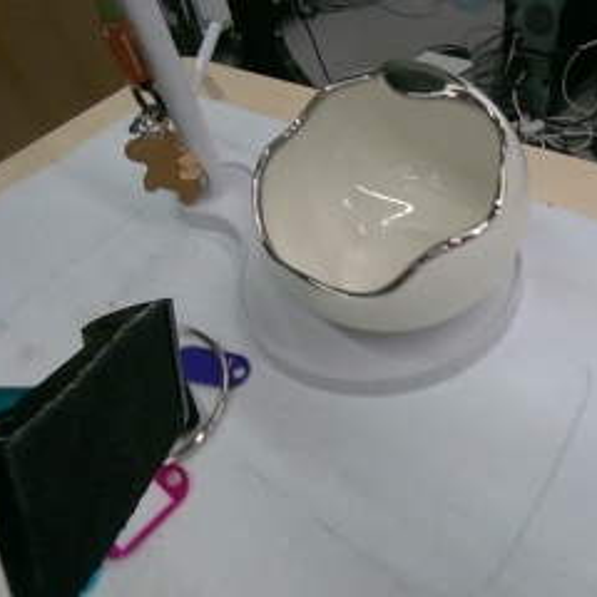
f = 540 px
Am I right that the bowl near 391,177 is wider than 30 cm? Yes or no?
No.
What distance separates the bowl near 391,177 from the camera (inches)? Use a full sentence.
The bowl near 391,177 is at a depth of 12.2 in.
